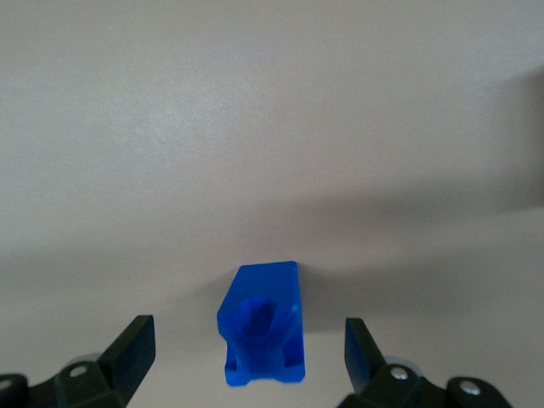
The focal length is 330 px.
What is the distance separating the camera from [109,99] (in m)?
0.24

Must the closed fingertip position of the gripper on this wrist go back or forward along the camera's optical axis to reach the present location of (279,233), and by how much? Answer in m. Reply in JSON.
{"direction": "forward", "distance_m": 0.095}

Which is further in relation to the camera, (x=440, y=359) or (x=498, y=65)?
(x=440, y=359)

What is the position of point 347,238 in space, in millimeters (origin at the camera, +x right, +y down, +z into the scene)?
(54, 26, 248)

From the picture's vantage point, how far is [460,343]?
25.4cm

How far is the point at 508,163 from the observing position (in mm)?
233

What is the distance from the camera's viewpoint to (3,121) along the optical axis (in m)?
0.25

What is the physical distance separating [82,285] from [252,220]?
0.493ft

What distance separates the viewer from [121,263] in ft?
0.85

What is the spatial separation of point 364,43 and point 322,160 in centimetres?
8.6

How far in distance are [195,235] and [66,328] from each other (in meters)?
0.14

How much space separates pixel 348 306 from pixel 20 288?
0.27 m

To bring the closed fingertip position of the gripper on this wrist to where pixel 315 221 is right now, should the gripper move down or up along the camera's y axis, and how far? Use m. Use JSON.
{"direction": "up", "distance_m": 0.041}

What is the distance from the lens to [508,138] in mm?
231

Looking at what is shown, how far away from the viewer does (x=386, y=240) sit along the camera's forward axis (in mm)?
246

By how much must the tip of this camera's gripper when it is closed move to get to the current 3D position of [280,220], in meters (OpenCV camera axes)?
(0.014, -0.041, 0.094)

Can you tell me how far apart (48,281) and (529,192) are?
14.89 inches

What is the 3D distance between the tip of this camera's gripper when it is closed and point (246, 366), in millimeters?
39

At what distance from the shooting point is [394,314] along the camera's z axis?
0.25 metres

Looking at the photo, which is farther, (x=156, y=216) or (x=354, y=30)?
(x=156, y=216)

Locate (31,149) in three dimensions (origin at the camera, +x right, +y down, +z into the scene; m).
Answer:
(-0.189, -0.043, 0.251)

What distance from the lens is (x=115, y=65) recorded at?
240 mm

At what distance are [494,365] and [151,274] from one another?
28.0 centimetres

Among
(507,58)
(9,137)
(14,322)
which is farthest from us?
(14,322)

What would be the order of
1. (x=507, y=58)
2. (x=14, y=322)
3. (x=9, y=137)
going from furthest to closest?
(x=14, y=322) → (x=9, y=137) → (x=507, y=58)

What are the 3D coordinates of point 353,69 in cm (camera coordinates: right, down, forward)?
(5.5, -9.6, 23.1)
